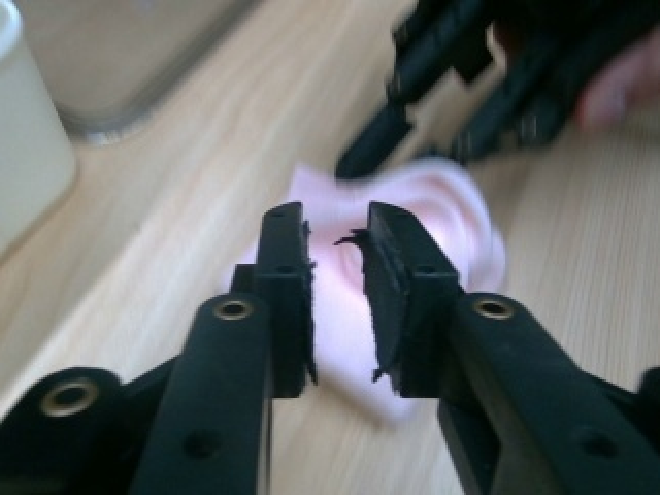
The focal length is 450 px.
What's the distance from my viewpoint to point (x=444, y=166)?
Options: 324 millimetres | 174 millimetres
174 millimetres
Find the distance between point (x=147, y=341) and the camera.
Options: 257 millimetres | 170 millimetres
170 millimetres
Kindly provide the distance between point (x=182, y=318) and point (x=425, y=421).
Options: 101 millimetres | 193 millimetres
101 millimetres
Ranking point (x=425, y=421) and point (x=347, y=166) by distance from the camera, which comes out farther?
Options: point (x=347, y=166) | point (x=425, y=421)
point (x=347, y=166)
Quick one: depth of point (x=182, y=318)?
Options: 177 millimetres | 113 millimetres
177 millimetres
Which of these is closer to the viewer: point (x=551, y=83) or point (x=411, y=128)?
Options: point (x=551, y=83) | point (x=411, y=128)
point (x=551, y=83)
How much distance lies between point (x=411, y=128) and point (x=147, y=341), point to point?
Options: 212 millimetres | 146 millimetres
146 millimetres
